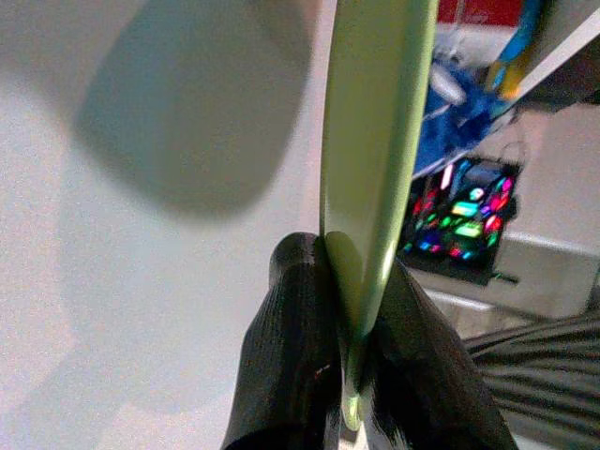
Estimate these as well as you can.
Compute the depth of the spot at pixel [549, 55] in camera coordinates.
Its depth is about 71.2 cm.
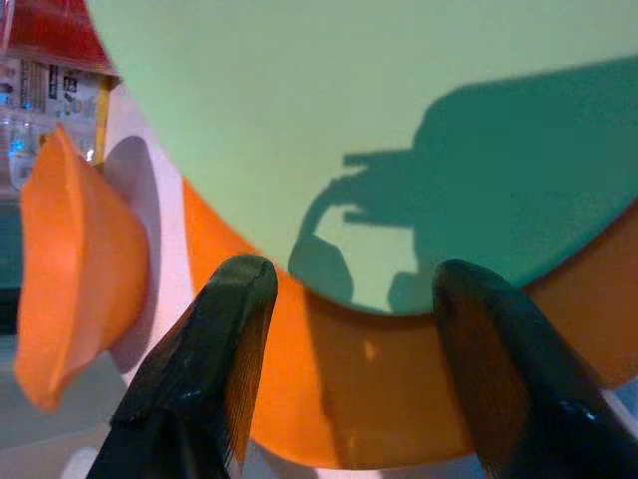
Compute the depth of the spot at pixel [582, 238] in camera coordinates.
Its depth is about 8.8 cm.
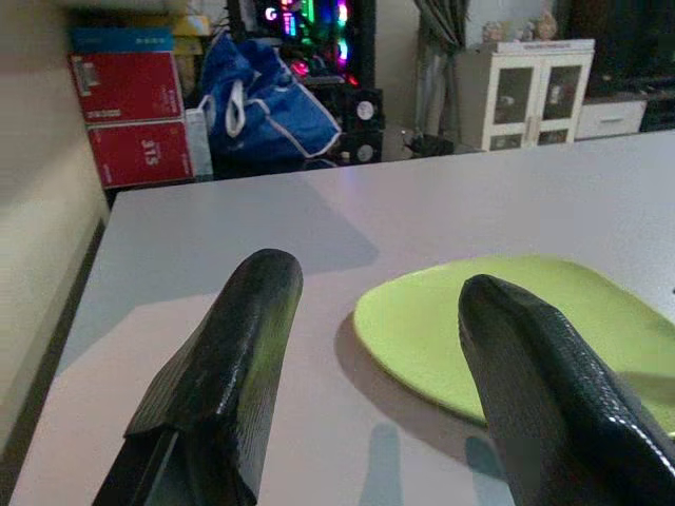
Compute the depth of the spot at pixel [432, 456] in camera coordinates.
Its depth is about 22.8 cm.
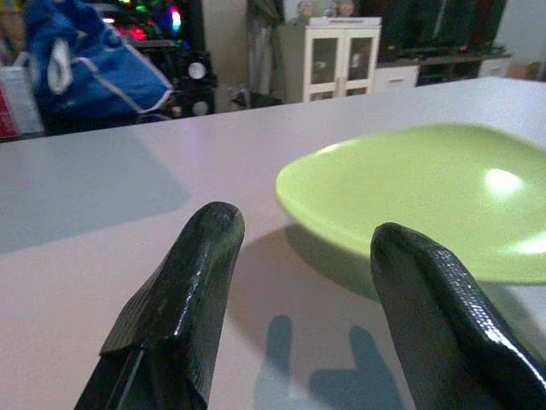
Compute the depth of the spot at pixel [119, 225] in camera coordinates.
Its depth is about 33.8 cm.
